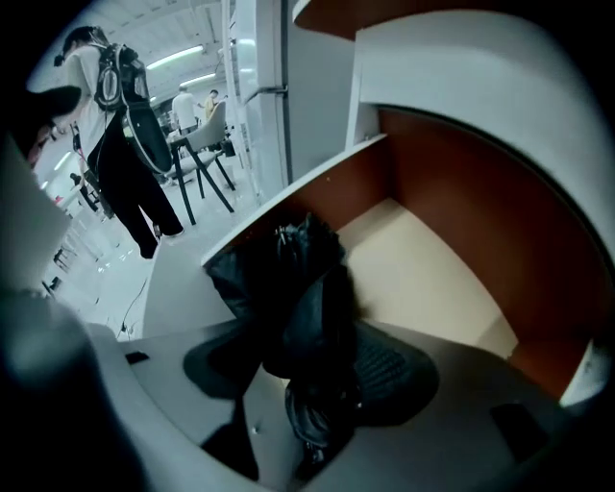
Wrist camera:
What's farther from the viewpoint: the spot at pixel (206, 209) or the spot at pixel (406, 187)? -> The spot at pixel (206, 209).
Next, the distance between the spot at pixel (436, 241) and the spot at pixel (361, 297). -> 123 mm.
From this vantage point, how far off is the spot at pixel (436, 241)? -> 152 mm.
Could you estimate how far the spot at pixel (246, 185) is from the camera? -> 1385 mm.
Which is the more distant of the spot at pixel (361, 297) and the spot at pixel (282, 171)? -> The spot at pixel (282, 171).
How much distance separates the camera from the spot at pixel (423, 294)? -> 137 mm.
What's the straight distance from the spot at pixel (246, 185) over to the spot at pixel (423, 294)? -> 1624 mm.
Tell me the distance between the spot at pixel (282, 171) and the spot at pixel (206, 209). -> 1255 mm.
